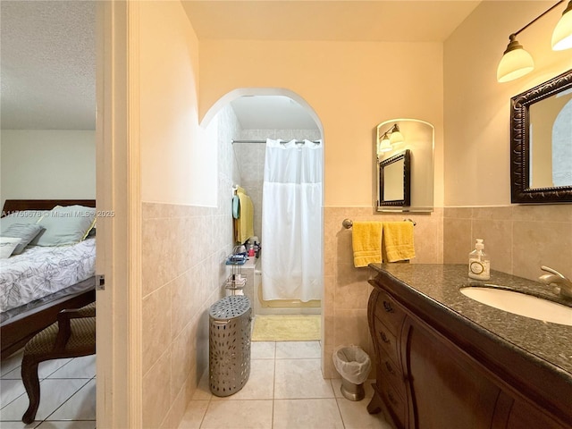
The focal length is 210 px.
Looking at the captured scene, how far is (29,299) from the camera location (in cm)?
134

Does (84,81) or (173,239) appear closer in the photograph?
(173,239)

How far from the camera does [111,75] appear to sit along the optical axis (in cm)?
78

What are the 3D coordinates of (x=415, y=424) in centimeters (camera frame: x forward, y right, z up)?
(84, 52, -85)

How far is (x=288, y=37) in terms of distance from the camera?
141cm

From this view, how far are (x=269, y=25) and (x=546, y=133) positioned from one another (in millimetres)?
1522

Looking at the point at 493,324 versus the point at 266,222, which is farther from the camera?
the point at 266,222

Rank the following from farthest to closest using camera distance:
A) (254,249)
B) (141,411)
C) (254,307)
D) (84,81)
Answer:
(254,249)
(254,307)
(84,81)
(141,411)

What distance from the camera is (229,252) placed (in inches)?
93.1

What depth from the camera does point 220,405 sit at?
1285mm

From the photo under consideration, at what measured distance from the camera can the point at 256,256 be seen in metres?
2.85

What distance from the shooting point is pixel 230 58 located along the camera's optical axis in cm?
142

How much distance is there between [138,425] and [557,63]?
220 cm

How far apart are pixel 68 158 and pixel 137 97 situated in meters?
0.67

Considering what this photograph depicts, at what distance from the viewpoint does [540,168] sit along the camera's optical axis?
2.90 ft

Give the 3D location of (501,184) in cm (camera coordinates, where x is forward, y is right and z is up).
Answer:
(106, 110, 15)

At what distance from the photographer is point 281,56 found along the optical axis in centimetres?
143

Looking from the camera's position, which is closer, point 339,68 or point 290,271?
point 339,68

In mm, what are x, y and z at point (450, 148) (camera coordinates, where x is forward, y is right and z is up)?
(1395, 1103, 439)

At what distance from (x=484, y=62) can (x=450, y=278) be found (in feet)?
3.93

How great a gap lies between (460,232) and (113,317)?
72.8 inches

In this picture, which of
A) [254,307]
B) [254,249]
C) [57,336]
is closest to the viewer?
[57,336]

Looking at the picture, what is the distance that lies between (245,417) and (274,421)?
17 centimetres
